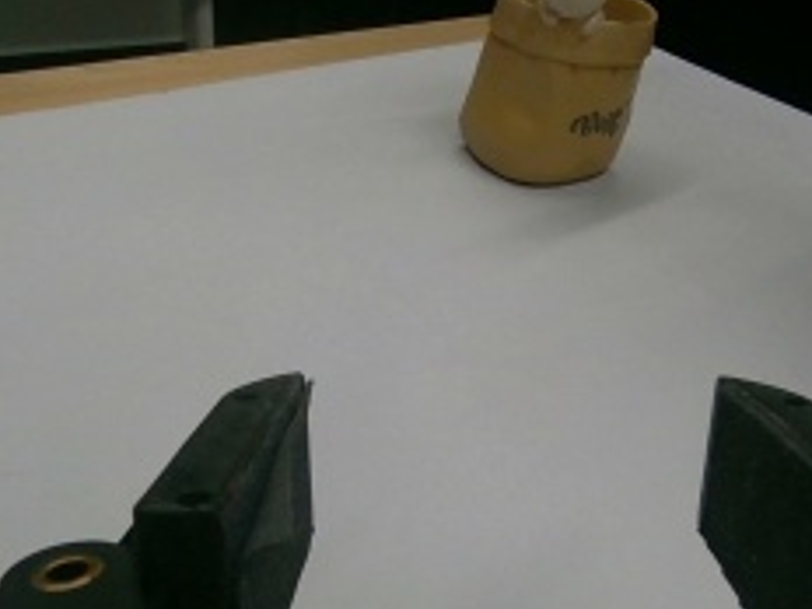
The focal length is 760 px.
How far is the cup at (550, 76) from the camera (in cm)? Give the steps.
Actual span ~ 7.5 cm
Edges: (482, 55), (632, 103)
Apparent span = sqrt((632 - 482)**2 + (103 - 55)**2) = 157 px
Distance = focal length * actual span / apparent span = 760 * 7.5 / 157 = 36.3 cm
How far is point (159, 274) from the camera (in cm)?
27.6
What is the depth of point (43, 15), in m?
1.459
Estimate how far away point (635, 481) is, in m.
0.234
